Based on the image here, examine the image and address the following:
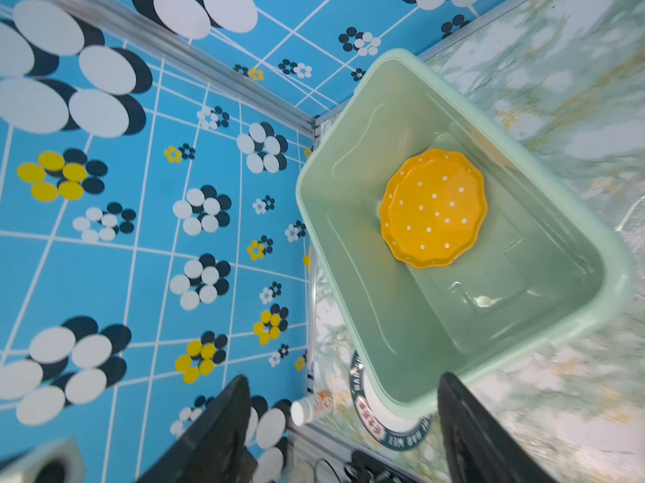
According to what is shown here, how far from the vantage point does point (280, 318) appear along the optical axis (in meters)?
0.712

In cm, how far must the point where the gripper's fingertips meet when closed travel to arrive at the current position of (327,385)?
55.8

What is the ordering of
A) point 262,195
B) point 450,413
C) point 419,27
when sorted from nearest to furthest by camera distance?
point 450,413
point 419,27
point 262,195

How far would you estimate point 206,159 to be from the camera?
61.2 centimetres

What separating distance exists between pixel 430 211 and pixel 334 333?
12.66 inches

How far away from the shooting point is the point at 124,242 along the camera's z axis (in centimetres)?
49.7

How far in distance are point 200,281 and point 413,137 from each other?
19.62 inches

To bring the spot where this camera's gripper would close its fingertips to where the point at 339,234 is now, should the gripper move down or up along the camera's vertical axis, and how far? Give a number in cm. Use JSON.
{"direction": "up", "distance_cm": 6.1}

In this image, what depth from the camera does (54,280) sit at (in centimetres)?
43.6

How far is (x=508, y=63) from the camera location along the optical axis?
413 mm

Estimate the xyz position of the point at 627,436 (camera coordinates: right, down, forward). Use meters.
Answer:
(0.332, 0.200, 0.279)

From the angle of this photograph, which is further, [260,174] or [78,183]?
[260,174]

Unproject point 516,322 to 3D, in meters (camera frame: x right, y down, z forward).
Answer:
(0.269, 0.105, 0.362)

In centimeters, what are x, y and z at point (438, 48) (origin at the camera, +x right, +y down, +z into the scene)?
(22.6, -35.1, 50.7)

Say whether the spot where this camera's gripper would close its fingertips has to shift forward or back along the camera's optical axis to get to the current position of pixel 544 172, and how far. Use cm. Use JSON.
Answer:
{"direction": "forward", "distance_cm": 11.2}

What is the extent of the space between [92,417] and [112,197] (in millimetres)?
333

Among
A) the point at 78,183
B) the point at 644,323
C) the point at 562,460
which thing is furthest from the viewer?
the point at 78,183

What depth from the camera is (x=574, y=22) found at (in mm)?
357

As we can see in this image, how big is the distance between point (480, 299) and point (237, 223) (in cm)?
52.3

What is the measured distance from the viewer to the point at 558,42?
36.9cm

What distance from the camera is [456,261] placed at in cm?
42.6

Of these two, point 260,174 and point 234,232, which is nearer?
point 234,232

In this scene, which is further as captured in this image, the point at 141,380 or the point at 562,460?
the point at 141,380

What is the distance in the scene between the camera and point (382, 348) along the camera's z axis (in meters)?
0.332

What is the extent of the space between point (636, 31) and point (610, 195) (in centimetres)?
19.6

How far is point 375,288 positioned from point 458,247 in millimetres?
148

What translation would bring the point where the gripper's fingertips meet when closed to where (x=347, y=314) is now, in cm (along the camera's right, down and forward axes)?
(2.8, 3.8, 24.9)
